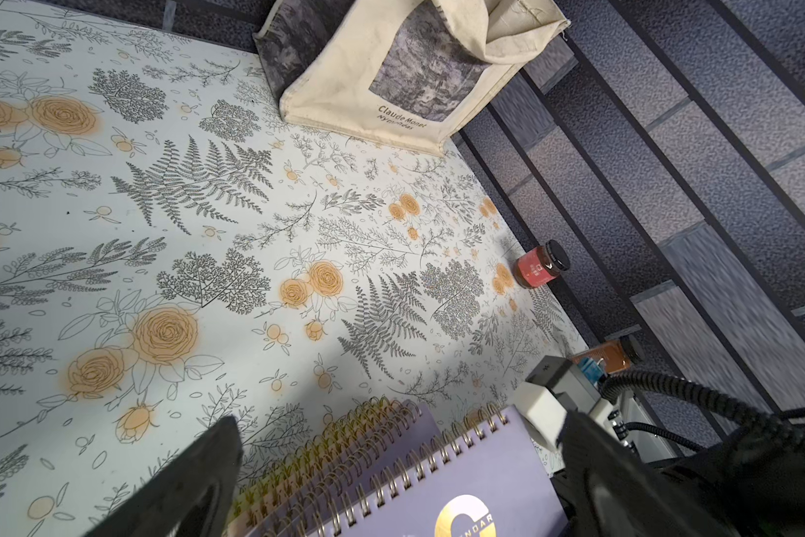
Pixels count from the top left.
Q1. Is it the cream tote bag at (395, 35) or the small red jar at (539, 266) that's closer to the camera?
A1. the cream tote bag

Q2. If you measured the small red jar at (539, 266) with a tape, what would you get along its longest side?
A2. around 97 millimetres

